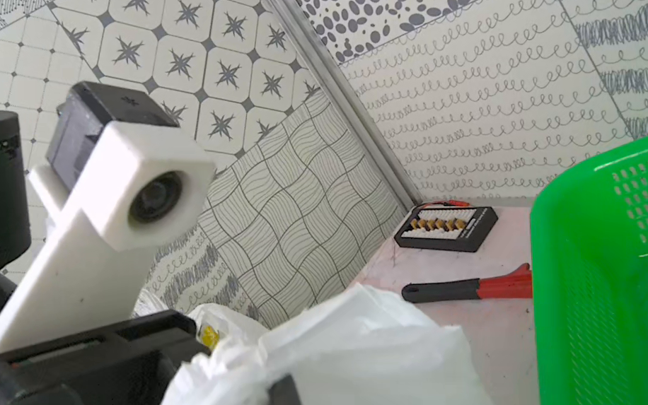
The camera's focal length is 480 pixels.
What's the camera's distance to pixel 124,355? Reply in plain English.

It's 0.157 m away.

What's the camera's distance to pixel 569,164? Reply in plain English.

It's 0.641 m away.

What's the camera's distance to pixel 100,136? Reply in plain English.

It's 0.125 m away.

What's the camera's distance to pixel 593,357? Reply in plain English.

It's 0.392 m away.

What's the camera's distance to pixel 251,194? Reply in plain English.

It's 0.760 m away.

